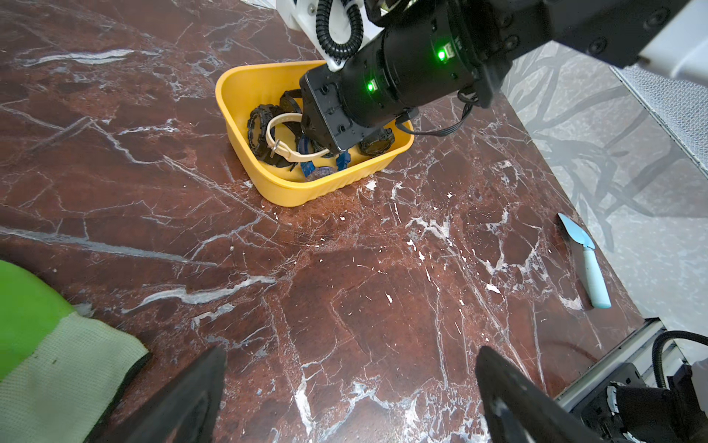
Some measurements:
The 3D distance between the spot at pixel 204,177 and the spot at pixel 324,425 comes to 27 cm.
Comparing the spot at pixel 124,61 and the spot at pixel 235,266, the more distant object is the spot at pixel 124,61.
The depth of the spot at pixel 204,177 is 28 cm.
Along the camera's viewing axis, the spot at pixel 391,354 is 28 cm out.
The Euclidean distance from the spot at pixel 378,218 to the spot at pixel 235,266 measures 19 cm.
